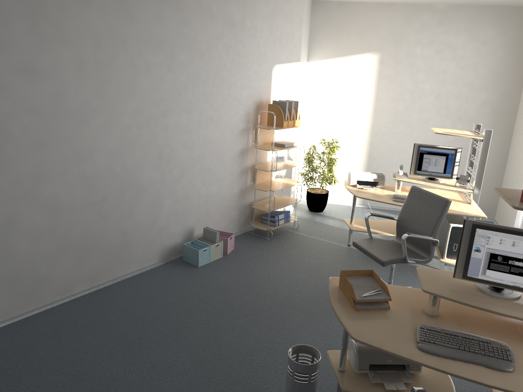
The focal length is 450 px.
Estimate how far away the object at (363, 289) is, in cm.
286.5
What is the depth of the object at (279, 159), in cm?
565.1
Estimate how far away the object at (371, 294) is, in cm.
275.4
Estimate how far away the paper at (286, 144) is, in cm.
568.1
